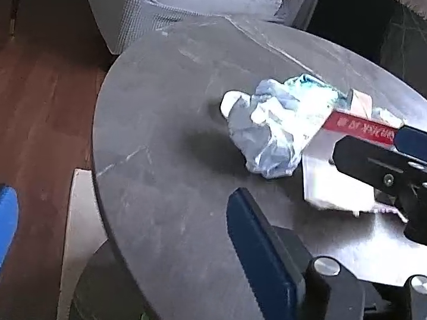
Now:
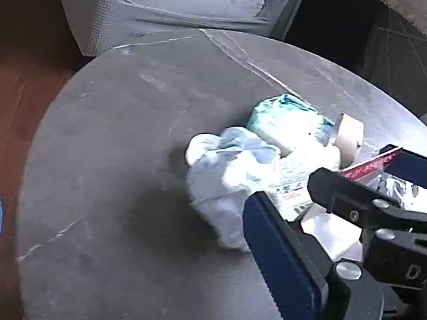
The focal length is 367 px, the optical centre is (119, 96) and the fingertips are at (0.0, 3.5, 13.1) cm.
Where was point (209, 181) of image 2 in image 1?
[242, 117]
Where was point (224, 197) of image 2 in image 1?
[252, 128]
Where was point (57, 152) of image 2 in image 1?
[118, 102]
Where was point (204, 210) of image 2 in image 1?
[237, 139]
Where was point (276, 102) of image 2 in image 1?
[297, 81]
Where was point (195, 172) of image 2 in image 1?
[232, 112]
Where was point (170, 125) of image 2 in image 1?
[206, 86]
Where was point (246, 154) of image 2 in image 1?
[273, 100]
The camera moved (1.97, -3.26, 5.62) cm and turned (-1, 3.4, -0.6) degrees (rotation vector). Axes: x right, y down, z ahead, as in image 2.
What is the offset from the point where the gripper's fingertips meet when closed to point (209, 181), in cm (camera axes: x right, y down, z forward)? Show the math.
Match in image 1: (242, 117)
Lens distortion: small
With the camera's turn undone = (242, 117) rotated by (1, -3.4, 0.6) degrees = (218, 111)
Disparity in y = 111 − 181 = -70 px
Pixels from centre = 111 − 96 = 15 px
Depth = (focal length × move down − pixels from centre × move ahead) / disparity = (367 × (-3.26) − 15 × 5.62) / (-70) = (-1196.42 − 84.3) / (-70) = -1280.72 / (-70) = 18.3 cm
Right of the camera ≈ 4.6 cm
Down from the camera ≈ 4.4 cm
Offset = (right, down, depth) − fingertips = (4.6, 4.4, 18.3) − (0.0, 3.5, 13.1) = (4.6, 0.9, 5.2) cm
Is that point where the fingertips would close? no
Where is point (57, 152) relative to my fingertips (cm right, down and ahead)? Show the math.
Match in image 1: (118, 102)
Lens distortion: small
With the camera's turn undone = (118, 102) rotated by (1, -3.4, 0.6) degrees = (96, 95)
Disparity in y = 95 − 152 = -57 px
Pixels from centre = 95 − 96 = -1 px
Depth = (focal length × move down − pixels from centre × move ahead) / disparity = (367 × (-3.26) − (-1) × 5.62) / (-57) = (-1196.42 − (-5.62)) / (-57) = -1190.8 / (-57) = 20.9 cm
Right of the camera = (x − centre x) × depth / focal length = (57 − 119) × 20.9 / 367 = -3.5 cm
Down from the camera = (y − centre y) × depth / focal length = (152 − 96) × 20.9 / 367 = 3.2 cm
Offset = (right, down, depth) − fingertips = (-3.5, 3.2, 20.9) − (0.0, 3.5, 13.1) = (-3.5, -0.3, 7.8) cm
Is that point where the fingertips would close? no
